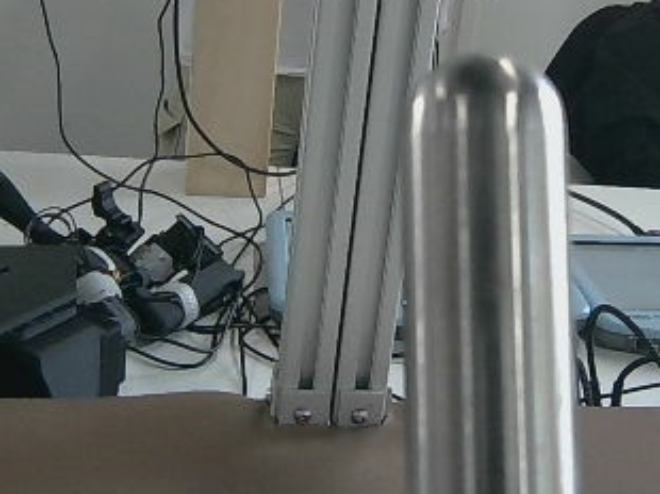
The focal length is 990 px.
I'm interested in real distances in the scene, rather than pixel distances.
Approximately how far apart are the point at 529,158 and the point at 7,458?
1.608 feet

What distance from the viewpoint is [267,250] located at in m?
0.99

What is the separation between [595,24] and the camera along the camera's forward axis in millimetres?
1798

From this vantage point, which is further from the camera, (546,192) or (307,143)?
(307,143)

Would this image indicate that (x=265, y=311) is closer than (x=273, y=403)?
No

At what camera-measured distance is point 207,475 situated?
536 mm

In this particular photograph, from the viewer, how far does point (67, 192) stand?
44.18 inches

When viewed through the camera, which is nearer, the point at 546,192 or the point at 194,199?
the point at 546,192

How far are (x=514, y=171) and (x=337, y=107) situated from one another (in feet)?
1.35

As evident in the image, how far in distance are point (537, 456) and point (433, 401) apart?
0.037ft

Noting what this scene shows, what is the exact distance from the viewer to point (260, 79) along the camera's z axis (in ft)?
3.64

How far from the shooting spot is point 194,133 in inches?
44.52

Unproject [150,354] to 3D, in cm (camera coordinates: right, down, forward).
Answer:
(-14.7, 8.8, 84.7)

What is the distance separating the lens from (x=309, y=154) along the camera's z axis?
1.691 feet

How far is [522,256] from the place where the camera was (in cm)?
9.8

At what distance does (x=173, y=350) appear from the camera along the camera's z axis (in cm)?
85.8

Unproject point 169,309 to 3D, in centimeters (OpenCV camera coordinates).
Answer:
(-13.4, 5.2, 86.0)

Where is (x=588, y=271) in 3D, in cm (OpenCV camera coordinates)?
(26.5, 2.6, 100.1)

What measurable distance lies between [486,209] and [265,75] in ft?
3.38

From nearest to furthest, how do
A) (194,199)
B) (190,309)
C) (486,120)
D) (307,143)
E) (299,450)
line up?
(486,120)
(307,143)
(299,450)
(190,309)
(194,199)

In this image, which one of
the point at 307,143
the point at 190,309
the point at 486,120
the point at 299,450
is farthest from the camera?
the point at 190,309
